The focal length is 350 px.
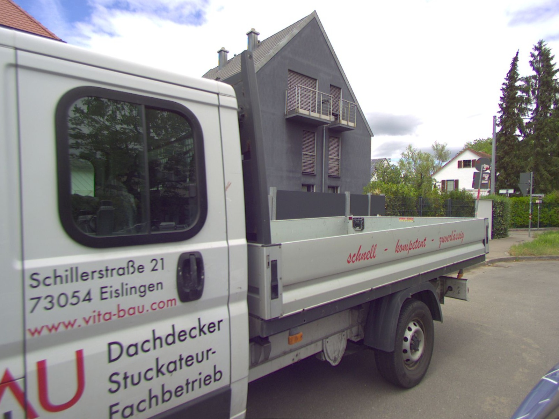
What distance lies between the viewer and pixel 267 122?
1.95 m

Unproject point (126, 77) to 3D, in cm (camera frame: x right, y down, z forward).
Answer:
(-61, -51, 137)

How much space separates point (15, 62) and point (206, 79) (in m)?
0.74

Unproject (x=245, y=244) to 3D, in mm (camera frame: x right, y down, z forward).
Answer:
(-424, 420, 4300)

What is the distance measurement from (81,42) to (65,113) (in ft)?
1.00

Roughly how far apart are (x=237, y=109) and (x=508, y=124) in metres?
34.8

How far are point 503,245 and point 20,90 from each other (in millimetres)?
14691

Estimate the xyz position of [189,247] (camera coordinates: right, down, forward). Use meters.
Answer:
(-0.99, 0.40, 3.81)

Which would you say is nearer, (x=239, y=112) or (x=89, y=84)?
(x=89, y=84)

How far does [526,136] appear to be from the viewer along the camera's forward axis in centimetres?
2967

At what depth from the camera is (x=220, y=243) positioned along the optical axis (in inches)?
160

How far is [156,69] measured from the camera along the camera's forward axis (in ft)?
4.69

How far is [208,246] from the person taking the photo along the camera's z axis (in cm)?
394

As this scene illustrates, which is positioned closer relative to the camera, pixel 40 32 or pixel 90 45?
pixel 40 32

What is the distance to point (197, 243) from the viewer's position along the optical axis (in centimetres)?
387

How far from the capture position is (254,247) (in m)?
4.38

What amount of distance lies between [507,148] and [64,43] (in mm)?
35054

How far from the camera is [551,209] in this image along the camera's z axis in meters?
27.4

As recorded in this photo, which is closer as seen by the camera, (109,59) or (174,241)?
(109,59)

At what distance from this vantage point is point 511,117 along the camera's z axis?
29.9 metres

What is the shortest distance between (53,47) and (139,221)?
71 centimetres

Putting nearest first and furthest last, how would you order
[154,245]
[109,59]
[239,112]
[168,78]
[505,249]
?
[109,59], [168,78], [239,112], [154,245], [505,249]

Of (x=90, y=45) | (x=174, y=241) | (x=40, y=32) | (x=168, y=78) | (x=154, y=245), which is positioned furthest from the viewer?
(x=174, y=241)
